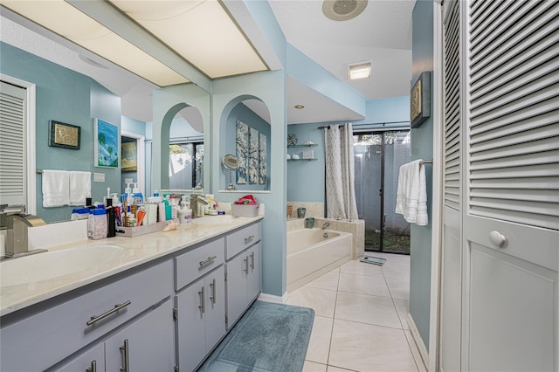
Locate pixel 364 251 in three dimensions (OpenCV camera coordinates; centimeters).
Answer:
(149, 115, 394)

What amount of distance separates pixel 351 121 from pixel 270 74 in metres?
2.21

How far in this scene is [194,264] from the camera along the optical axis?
1305 mm

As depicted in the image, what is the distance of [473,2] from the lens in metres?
0.84

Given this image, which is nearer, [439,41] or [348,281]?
[439,41]

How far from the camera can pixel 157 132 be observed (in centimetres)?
183

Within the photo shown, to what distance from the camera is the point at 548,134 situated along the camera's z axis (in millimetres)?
545

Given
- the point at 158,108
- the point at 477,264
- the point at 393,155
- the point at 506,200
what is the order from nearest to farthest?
the point at 506,200 → the point at 477,264 → the point at 158,108 → the point at 393,155

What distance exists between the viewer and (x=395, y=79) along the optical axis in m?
3.06

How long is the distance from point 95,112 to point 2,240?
0.76 metres

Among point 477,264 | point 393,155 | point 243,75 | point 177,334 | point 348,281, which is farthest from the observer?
point 393,155

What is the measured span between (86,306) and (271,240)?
63.2 inches

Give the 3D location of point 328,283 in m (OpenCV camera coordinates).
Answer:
(0.60, 1.18, 2.73)

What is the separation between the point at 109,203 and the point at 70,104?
1.83 ft

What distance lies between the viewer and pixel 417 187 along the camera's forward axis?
147cm

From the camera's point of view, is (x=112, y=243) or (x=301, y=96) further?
(x=301, y=96)

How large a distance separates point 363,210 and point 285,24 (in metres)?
3.15

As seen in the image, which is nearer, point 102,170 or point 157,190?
point 102,170

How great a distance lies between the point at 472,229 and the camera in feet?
2.82

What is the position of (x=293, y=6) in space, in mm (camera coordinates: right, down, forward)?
(117, -1453, 1823)

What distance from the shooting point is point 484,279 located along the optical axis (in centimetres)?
80

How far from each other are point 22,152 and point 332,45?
2521 millimetres

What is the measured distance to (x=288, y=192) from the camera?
4.40m
